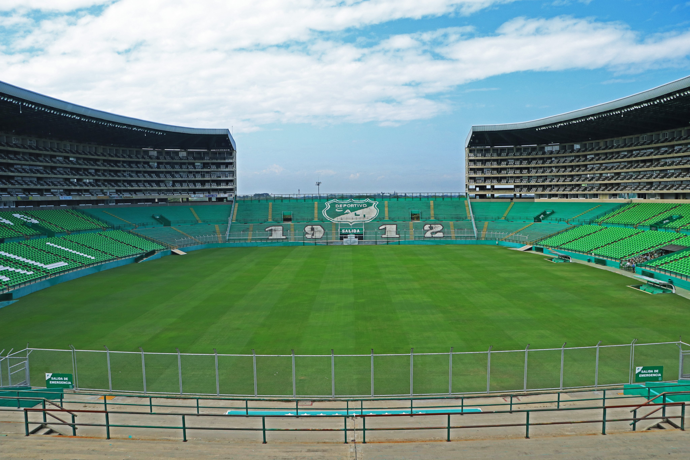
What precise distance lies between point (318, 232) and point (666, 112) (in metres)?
45.8

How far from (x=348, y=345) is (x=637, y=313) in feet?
56.1

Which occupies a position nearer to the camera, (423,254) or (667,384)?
(667,384)

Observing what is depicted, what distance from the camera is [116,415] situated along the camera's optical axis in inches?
522

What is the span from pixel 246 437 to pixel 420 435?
4.50 metres

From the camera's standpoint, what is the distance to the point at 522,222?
217ft

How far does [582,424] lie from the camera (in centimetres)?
1180

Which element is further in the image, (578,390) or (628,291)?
(628,291)

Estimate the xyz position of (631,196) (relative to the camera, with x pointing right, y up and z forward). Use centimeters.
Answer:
(4030, 473, 6019)

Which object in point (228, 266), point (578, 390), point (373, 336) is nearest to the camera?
point (578, 390)

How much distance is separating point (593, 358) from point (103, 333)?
75.5 feet

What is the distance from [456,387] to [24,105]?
47038 mm

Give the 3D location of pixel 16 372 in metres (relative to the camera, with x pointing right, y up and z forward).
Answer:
(-11.61, -5.04, 15.12)

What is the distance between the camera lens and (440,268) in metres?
40.5

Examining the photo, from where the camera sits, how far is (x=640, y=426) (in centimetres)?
1148

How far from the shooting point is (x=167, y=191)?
74.1 m

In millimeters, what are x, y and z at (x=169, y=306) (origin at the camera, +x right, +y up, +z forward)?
(-11191, -4895, 27297)

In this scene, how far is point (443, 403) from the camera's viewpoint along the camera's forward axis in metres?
14.1

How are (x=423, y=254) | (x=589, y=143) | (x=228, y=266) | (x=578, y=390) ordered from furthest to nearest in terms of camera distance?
1. (x=589, y=143)
2. (x=423, y=254)
3. (x=228, y=266)
4. (x=578, y=390)

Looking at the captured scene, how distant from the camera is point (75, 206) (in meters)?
59.3

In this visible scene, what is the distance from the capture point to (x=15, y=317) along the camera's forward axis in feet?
84.1

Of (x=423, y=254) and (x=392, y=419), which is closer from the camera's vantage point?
(x=392, y=419)

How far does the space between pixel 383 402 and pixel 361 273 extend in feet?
80.1
